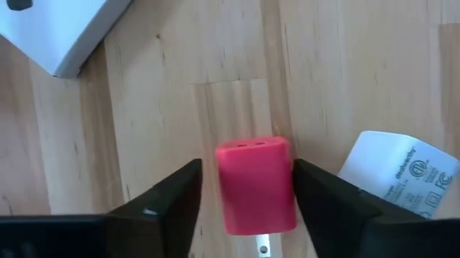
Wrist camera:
Which side of the white charger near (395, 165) do I nudge, right or left, so it ends up closer to the middle of the image?
a: left
b: right
b
Suppose someone mistakenly exchanged the positions of the white charger and the pink block near (254, 160). Would the white charger end up on the right or left of the pink block near (254, 160) from this camera's view?
a: right
b: left
b
